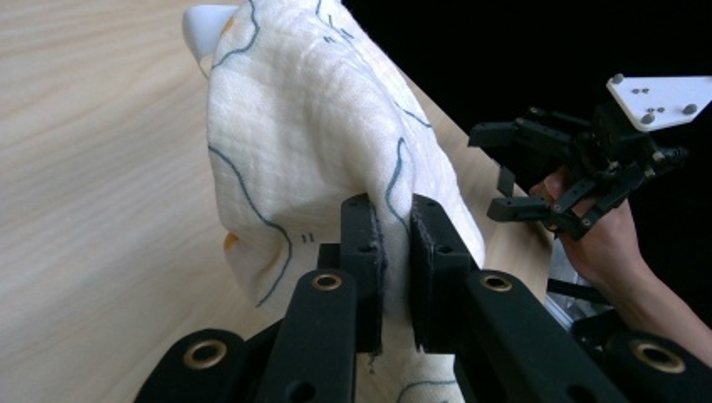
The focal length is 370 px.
[request] Estimate the camera's range to the spot at 130,93. Answer in m.
[reply] 0.229 meters.
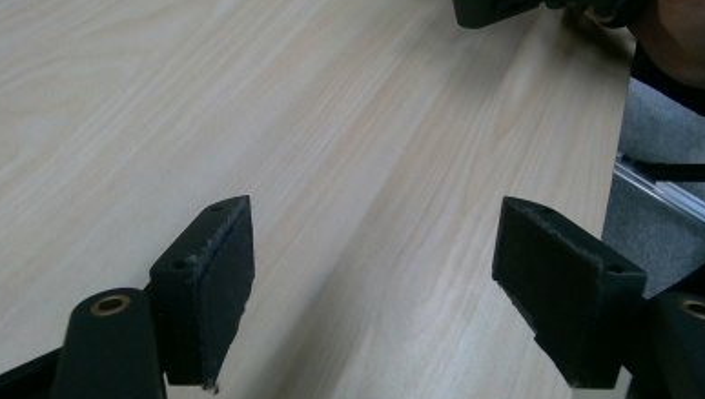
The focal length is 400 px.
[request] Estimate the camera's range to the spot at 704,159. Answer in m.
[reply] 1.236 meters.
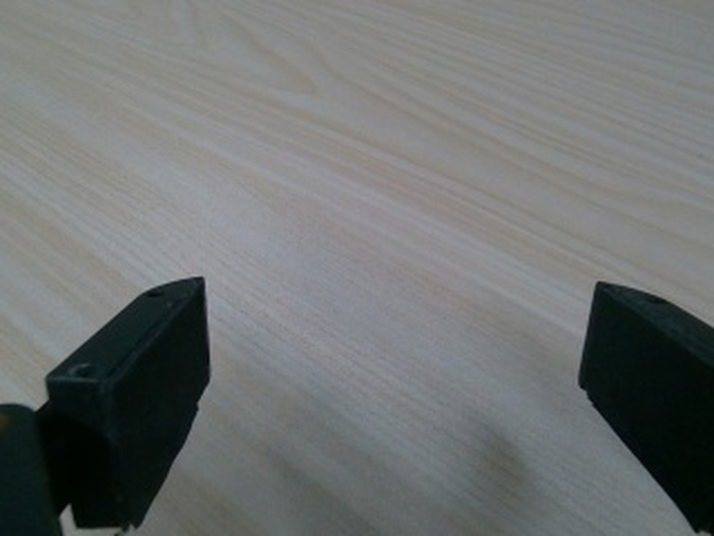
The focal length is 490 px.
[request] Estimate the camera's range to the spot at 456,101. Answer in m.
[reply] 0.196 meters.
